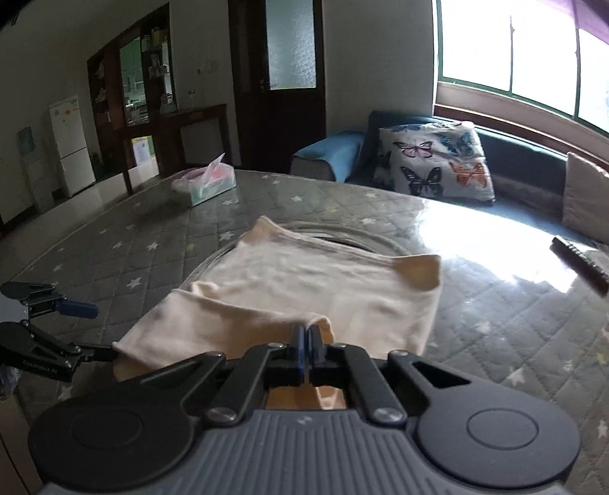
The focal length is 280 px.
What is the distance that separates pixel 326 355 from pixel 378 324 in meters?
0.196

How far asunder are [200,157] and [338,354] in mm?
2959

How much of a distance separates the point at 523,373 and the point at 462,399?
0.834ft

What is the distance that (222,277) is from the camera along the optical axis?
1.162 feet

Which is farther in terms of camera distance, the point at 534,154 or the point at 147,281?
the point at 534,154

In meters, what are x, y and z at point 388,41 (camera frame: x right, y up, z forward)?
(0.553, 1.475, 1.384)

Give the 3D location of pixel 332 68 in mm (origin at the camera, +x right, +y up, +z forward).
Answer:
(200, 1392, 1661)

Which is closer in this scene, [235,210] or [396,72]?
[235,210]

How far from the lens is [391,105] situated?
1632 millimetres

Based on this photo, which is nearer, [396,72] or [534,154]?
[534,154]

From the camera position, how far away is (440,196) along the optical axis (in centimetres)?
129.7

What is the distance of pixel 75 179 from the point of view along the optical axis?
287.6 cm

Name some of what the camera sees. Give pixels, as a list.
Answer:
- dark remote (580, 263)

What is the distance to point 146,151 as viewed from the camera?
3633 mm

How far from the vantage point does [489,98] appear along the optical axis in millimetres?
1643

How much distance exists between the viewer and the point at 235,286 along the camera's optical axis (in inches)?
13.34

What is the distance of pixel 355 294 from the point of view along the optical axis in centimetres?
32.1

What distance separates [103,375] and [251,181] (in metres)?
0.527
